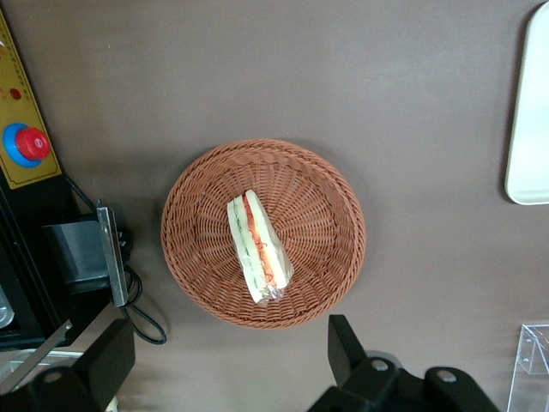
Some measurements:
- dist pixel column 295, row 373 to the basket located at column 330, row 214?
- 323 millimeters
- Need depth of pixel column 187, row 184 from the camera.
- 453 millimeters
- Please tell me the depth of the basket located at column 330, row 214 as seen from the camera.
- 502 millimeters
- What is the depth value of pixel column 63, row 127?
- 491 millimeters
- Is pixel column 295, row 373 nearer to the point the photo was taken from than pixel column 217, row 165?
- no
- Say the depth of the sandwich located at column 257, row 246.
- 439 millimeters
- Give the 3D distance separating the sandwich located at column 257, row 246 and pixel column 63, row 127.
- 342 millimeters
